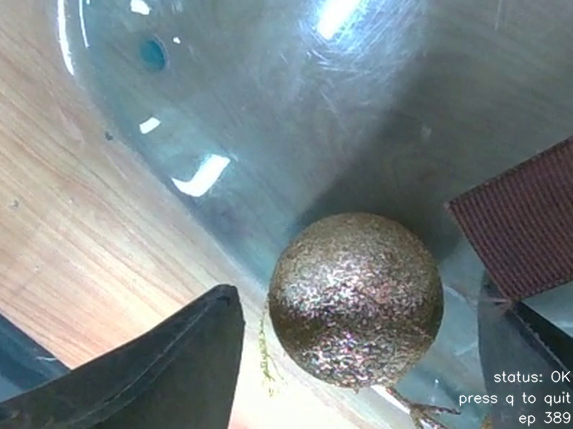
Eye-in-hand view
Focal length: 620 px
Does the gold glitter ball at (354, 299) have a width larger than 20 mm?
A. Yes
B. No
A. Yes
